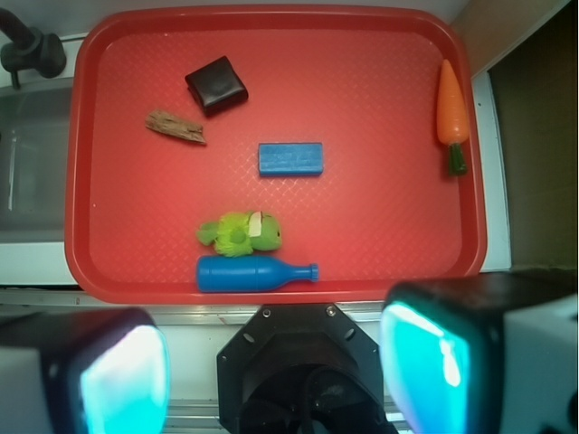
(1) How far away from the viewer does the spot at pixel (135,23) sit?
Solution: I'd estimate 30.1 centimetres.
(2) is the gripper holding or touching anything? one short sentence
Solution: no, the gripper is open and isn't holding anything.
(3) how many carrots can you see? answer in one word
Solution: one
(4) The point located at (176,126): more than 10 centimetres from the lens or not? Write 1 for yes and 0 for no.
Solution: 1
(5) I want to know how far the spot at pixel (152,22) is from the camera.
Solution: Maybe 30.2 centimetres.
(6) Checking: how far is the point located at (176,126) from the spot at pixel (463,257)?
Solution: It comes to 31.2 centimetres.
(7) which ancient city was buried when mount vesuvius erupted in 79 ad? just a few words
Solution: pompeii, along with nearby herculaneum
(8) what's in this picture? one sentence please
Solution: a red tray seen from above with a toy carrot, a dark square block, a piece of bark or wood, a blue block, a green plush toy and a blue bottle on it, with a gripper at the bottom edge.
